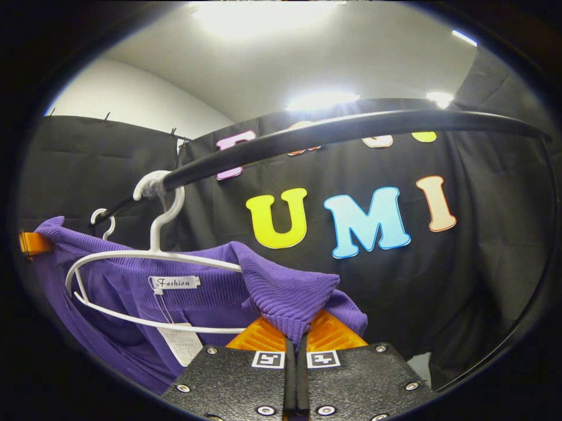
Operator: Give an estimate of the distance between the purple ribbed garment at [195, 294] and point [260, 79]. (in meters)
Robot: about 2.682 meters
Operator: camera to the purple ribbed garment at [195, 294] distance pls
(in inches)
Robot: about 6.1 inches
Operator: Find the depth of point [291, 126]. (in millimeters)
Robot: about 1014 millimeters
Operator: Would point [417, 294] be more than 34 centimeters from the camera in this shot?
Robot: yes
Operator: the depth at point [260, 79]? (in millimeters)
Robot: about 1885 millimeters
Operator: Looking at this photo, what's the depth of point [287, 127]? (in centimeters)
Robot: about 101.8 centimeters
